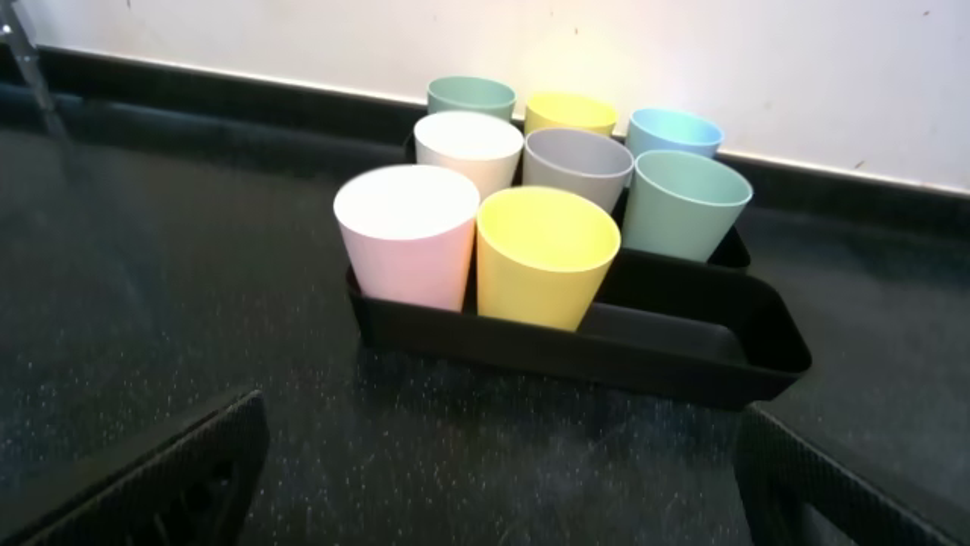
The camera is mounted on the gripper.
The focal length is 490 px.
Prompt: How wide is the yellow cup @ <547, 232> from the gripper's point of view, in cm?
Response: 6.5 centimeters

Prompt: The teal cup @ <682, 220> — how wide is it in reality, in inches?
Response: 2.6 inches

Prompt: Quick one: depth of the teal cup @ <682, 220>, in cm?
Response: 30.3 centimeters

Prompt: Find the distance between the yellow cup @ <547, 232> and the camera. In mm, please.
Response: 297 millimeters

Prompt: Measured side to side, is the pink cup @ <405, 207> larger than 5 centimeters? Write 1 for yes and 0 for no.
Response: 1

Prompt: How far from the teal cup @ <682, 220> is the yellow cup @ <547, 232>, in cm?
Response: 8.5 centimeters

